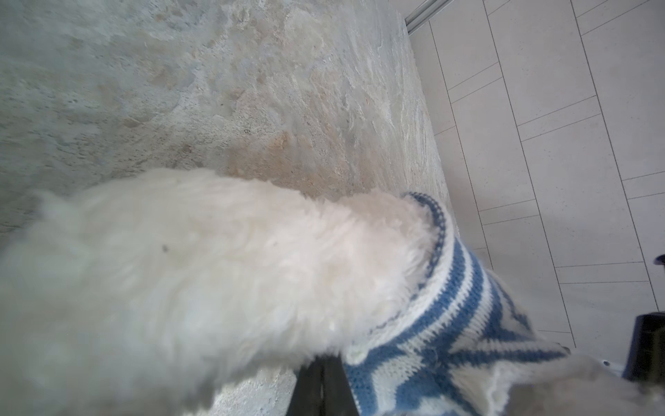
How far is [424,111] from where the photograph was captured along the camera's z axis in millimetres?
627

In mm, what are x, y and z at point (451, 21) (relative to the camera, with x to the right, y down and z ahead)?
(361, -517, 641)

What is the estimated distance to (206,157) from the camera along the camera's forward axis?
0.189 metres

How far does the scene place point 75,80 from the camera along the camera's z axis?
142 millimetres

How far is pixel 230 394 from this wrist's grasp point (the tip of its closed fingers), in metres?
0.117

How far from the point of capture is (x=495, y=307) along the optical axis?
0.297 ft

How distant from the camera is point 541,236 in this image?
57.8cm

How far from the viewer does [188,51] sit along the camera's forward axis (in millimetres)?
196

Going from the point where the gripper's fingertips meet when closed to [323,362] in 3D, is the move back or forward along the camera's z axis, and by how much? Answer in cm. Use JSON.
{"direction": "back", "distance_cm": 1.8}

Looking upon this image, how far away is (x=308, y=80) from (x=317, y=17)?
121 mm

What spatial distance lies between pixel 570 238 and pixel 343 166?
0.612 metres

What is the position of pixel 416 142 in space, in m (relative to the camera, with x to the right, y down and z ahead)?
(0.223, -0.171, 0.538)

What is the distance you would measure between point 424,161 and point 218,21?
0.481 m

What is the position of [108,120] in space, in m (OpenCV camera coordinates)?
(-0.137, -0.062, 0.150)

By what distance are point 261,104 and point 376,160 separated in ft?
0.697

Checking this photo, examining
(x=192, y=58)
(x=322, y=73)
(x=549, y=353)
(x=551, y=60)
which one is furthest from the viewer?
(x=551, y=60)

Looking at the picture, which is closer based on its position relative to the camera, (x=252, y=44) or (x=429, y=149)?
(x=252, y=44)

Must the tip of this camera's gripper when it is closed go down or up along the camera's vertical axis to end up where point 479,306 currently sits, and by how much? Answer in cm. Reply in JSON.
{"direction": "up", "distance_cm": 2.0}

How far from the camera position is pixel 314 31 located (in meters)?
0.332

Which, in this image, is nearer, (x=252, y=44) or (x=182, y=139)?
(x=182, y=139)

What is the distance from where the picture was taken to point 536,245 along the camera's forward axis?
58.7 cm

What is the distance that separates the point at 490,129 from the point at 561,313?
46.5cm

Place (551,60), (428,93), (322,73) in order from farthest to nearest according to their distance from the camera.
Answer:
(428,93) > (551,60) > (322,73)

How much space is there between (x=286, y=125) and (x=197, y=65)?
9.3cm

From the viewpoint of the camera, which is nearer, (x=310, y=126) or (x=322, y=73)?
(x=310, y=126)

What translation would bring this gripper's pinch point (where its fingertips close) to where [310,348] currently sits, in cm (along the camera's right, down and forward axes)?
(-0.2, -1.3, -2.1)

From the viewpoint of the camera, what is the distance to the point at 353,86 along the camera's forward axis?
0.379m
